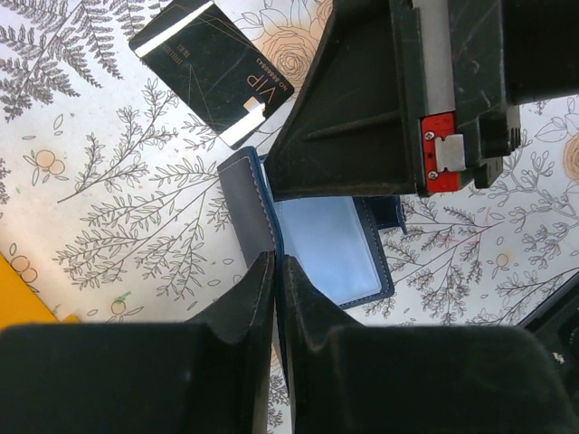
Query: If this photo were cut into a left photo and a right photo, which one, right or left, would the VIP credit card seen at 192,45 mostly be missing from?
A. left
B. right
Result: B
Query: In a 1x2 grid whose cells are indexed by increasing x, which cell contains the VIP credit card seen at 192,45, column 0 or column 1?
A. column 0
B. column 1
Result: A
